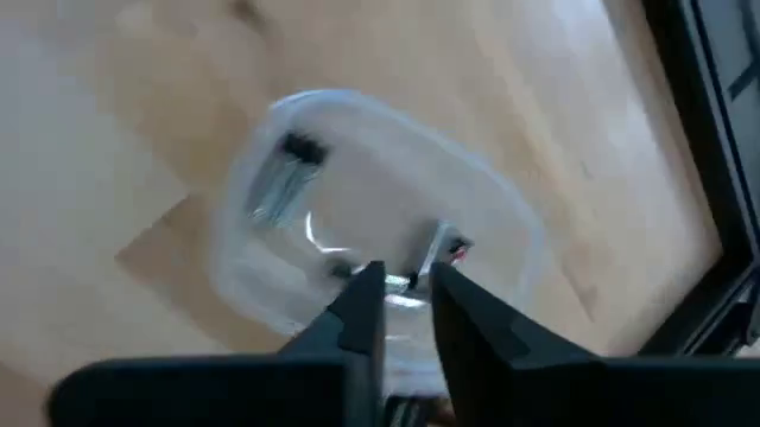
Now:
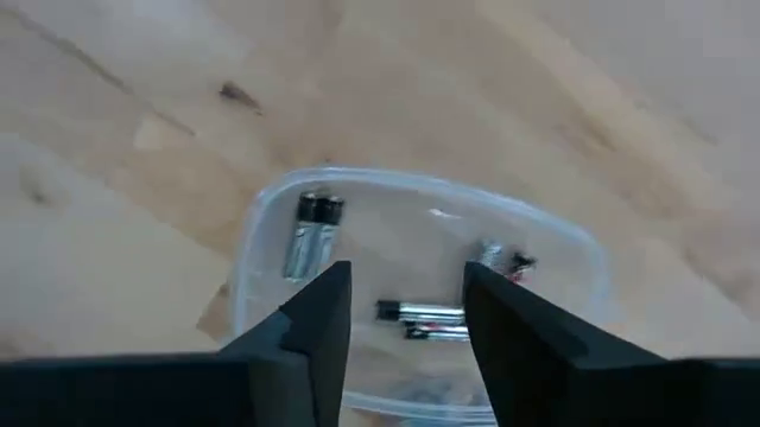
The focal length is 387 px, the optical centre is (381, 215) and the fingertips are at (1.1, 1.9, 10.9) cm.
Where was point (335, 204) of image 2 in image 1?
[320, 151]
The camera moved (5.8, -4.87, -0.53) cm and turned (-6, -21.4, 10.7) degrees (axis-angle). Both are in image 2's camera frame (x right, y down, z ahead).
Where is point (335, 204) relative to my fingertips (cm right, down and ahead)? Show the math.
In image 1: (320, 151)
Lens distortion: small
With the camera's turn undone = (320, 151) rotated by (6, 21.4, -10.7) degrees = (451, 107)
Parallax in x = 451 − 335 = 116 px
Pixels from centre = 451 − 381 = 70 px
Depth = (focal length × move right − pixels from centre × move ahead) / parallax = (387 × 5.8 − 70 × (-0.53)) / 116 = (2244.6 − (-37.1)) / 116 = 2281.7 / 116 = 19.7 cm
Right of the camera = (x − centre x) × depth / focal length = (335 − 381) × 19.7 / 387 = -2.3 cm
Down from the camera = (y − centre y) × depth / focal length = (204 − 215) × 19.7 / 387 = -0.6 cm
Offset = (right, down, depth) − fingertips = (-2.3, -0.6, 19.7) − (1.1, 1.9, 10.9) = (-3.4, -2.5, 8.8) cm
Would the fingertips close on that exact spot? no
